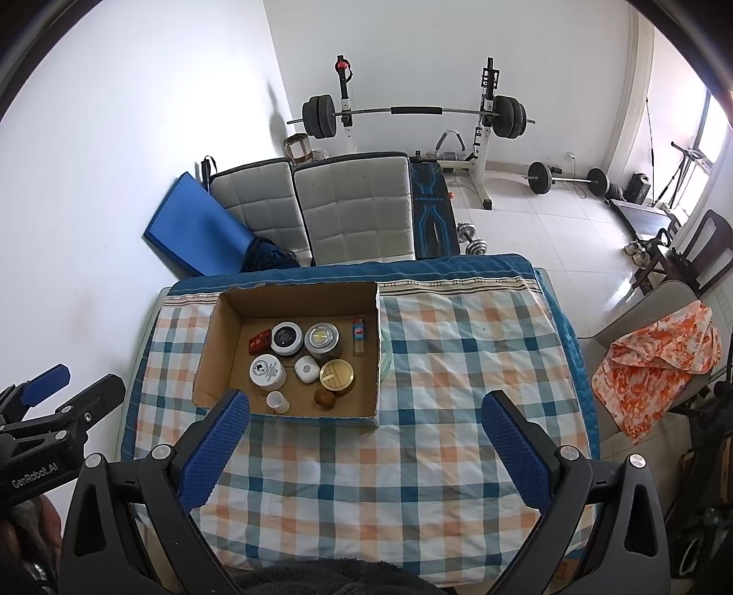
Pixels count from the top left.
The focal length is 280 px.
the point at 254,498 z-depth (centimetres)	42.0
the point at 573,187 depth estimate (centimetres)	201.6
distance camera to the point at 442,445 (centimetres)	44.9
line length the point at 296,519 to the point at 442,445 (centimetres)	29.9
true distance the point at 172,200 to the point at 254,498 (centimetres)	90.3
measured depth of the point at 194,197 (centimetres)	82.3
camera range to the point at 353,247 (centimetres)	107.7
